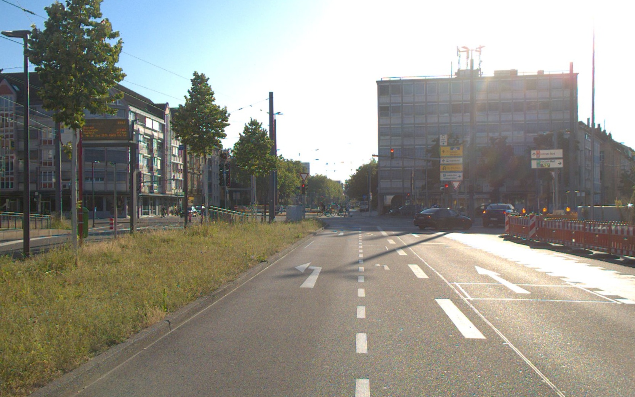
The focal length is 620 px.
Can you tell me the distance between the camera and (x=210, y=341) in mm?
6885

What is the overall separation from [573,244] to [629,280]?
34.0ft

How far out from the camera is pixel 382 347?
6636 mm

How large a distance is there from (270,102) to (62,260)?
2922 centimetres

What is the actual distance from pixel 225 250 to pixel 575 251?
12.6 meters

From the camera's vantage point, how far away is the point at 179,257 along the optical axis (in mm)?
14532

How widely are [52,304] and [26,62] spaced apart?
21.9 feet

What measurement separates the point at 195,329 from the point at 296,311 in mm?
1745

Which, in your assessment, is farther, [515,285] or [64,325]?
[515,285]

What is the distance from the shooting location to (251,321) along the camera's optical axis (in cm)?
802

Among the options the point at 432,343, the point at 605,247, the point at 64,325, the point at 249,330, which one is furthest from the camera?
the point at 605,247

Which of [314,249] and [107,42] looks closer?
[107,42]

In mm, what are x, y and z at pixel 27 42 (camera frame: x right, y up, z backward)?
(-6007, 3083, -12820)

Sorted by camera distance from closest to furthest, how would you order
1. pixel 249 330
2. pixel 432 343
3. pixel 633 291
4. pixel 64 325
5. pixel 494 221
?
1. pixel 64 325
2. pixel 432 343
3. pixel 249 330
4. pixel 633 291
5. pixel 494 221

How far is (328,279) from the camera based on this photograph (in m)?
12.6

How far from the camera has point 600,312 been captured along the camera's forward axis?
9.12 metres

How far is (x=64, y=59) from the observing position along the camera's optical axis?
11053 millimetres

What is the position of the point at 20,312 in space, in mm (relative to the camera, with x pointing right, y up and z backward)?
(-3473, -1271, -7211)

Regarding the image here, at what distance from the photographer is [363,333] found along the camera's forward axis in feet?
24.0

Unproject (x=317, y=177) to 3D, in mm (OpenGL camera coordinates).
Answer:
(12, 1654, -50985)

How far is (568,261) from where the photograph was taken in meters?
17.7

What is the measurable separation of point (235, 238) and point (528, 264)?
9773 mm

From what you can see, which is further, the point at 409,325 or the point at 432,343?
the point at 409,325
